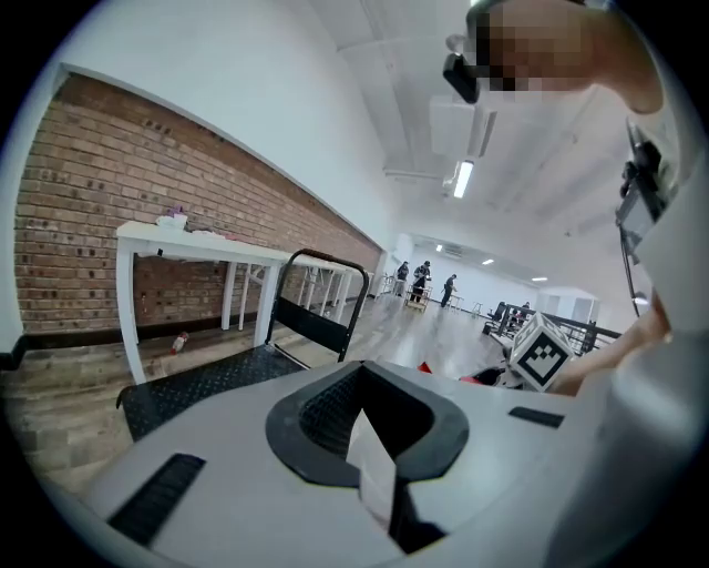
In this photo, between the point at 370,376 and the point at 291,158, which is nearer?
the point at 370,376

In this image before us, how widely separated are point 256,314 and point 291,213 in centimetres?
107.8

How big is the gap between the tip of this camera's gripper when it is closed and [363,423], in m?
0.996

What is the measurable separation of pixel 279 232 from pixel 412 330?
2.461m

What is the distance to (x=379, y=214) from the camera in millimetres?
3235

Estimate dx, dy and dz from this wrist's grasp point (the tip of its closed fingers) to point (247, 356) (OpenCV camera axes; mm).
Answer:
(-620, 363, 671)

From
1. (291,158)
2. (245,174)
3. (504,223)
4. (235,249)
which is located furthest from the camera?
(504,223)

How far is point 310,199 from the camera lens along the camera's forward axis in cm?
170.9

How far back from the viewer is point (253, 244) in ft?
4.186

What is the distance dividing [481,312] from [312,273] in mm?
6143

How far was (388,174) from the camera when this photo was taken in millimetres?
2939

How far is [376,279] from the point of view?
181.22 inches

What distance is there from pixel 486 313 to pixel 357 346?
5.987 meters

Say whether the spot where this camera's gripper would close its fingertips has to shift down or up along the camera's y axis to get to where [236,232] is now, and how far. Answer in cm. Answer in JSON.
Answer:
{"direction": "up", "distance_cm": 43.8}

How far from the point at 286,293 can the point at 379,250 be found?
3.062m

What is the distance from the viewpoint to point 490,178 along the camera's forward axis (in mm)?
2527

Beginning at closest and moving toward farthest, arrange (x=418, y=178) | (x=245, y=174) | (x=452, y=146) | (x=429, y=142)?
(x=245, y=174)
(x=452, y=146)
(x=429, y=142)
(x=418, y=178)

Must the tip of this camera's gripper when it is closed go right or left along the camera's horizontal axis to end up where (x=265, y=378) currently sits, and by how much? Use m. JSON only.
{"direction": "left", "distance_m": 0.460}

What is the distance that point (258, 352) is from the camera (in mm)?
855

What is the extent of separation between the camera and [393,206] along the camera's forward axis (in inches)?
154.92

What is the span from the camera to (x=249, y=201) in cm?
111.8

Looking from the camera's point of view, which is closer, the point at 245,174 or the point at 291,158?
the point at 245,174

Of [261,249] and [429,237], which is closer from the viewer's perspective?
[261,249]

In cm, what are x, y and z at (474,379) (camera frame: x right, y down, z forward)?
(21.3, 18.0, 24.2)

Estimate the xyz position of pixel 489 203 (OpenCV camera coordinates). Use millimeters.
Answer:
(3327, -1985, 3359)

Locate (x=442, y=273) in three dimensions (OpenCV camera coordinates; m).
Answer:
(3.074, -0.300, 5.676)

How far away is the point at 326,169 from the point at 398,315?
2904 millimetres
